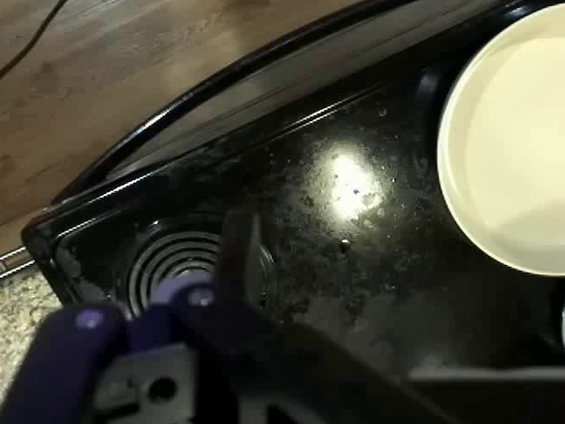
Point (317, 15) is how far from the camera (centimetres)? 144.9 cm.
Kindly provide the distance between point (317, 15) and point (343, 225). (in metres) The distance is about 0.878 m.
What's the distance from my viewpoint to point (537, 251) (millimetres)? Around 684 mm.
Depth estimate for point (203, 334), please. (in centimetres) Maybe 10.7 cm.
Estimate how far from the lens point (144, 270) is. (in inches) Maybe 28.3 in.
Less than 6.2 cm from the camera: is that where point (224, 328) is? No.
